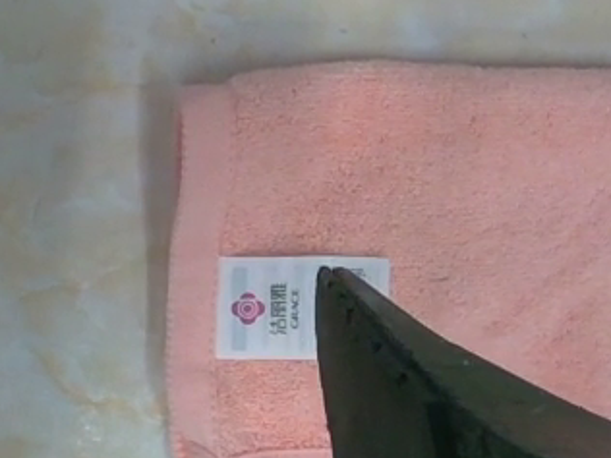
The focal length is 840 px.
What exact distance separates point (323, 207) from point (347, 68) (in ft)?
0.134

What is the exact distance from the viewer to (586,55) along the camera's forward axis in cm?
26.1

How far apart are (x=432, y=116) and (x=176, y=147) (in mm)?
74

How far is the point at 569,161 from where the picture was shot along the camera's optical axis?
0.264 meters

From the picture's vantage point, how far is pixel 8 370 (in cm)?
23.9

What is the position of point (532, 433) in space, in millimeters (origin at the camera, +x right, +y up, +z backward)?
(21, -19, -85)

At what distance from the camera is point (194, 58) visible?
234mm

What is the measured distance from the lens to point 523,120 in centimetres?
25.7

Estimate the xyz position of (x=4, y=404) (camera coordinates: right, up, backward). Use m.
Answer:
(-0.090, -0.053, -0.241)

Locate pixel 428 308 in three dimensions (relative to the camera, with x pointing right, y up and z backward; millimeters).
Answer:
(35, -23, -264)

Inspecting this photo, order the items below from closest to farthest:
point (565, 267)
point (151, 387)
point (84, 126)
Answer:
point (84, 126)
point (151, 387)
point (565, 267)

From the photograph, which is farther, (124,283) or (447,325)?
(447,325)

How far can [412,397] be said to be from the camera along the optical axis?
10.1cm

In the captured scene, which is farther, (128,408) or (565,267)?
(565,267)

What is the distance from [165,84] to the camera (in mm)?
233

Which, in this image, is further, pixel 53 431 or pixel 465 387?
pixel 53 431

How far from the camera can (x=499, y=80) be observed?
0.834 ft

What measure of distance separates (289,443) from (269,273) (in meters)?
0.054

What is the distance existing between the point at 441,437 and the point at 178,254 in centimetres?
16.0

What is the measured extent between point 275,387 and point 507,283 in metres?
0.077

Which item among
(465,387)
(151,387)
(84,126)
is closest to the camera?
(465,387)

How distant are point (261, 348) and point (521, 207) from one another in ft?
0.287

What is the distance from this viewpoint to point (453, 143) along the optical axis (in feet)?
0.833
